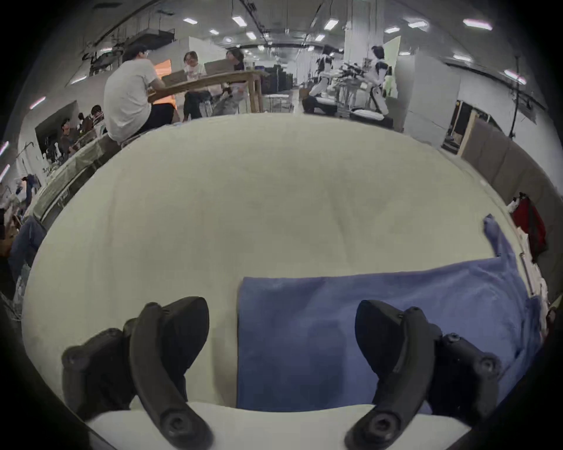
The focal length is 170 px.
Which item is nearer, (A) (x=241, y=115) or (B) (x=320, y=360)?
(B) (x=320, y=360)

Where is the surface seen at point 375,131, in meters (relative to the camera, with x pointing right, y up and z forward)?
(0.365, 0.366, 0.521)

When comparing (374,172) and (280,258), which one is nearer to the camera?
(280,258)

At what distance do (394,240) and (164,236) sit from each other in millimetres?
268

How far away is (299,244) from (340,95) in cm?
416.4

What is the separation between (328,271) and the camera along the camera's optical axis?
0.142 metres

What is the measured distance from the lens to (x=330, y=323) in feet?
0.359

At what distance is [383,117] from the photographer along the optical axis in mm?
1913

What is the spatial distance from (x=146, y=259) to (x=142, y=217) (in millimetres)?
81

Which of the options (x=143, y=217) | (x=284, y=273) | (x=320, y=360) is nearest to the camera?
(x=320, y=360)

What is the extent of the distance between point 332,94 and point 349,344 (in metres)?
4.193

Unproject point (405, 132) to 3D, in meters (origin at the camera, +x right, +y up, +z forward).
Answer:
(2.122, 1.597, 2.071)

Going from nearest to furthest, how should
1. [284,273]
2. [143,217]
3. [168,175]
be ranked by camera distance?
[284,273]
[143,217]
[168,175]

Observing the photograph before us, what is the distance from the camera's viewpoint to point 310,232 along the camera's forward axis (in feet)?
0.566

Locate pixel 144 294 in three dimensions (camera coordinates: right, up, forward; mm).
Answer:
(-132, -67, 115)

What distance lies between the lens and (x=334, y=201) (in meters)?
0.209

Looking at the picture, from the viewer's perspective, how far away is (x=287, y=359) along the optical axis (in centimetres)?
9.2

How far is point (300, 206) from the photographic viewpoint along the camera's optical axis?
0.200 m

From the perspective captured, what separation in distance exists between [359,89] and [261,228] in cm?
369.8

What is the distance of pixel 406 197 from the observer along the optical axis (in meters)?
0.227

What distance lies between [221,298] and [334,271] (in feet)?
0.328

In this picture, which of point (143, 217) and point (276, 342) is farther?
point (143, 217)

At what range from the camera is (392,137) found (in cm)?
51.0
